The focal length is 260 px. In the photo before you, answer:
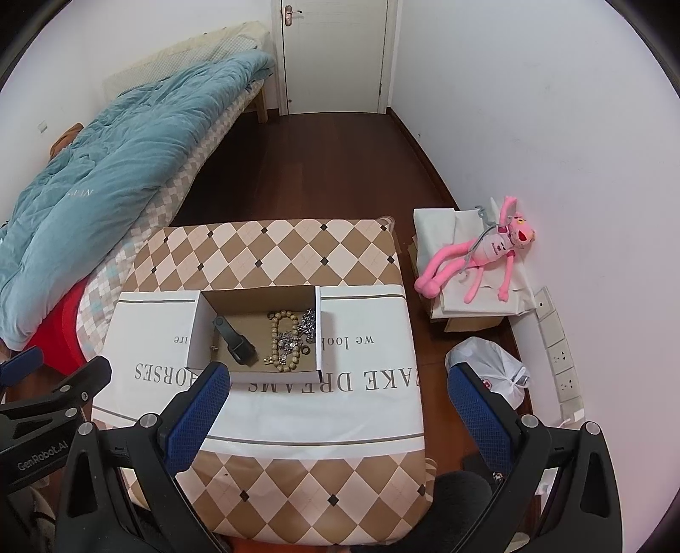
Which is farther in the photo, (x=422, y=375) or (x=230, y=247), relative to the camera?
(x=422, y=375)

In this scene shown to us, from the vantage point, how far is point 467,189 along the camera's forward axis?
3.319 ft

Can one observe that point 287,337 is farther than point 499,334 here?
No

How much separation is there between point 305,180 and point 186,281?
108.3cm

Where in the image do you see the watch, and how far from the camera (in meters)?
(234, 336), 0.335 meters

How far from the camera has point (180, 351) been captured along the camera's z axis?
368 millimetres

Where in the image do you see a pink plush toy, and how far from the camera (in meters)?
[480,255], 0.754 meters

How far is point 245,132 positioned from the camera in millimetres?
1715

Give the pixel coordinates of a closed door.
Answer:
(336, 55)

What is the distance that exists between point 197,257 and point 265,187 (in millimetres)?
973

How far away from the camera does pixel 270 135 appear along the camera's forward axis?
1.67m

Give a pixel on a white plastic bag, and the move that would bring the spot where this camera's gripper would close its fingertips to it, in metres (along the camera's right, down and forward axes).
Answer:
(489, 374), offset (0.433, 0.209, 0.506)

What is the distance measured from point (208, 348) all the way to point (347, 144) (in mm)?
1651

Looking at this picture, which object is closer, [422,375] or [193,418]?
[193,418]

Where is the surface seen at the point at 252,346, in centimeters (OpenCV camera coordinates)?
(-12.8, 8.5, 37.4)

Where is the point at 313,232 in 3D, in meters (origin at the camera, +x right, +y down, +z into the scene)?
(-0.048, -0.111, 0.505)

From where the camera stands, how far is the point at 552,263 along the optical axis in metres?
0.57

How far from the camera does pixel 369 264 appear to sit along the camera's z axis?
46.8cm

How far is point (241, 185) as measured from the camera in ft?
4.33

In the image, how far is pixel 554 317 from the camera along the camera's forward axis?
0.57m

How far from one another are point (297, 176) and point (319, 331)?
126.0 cm
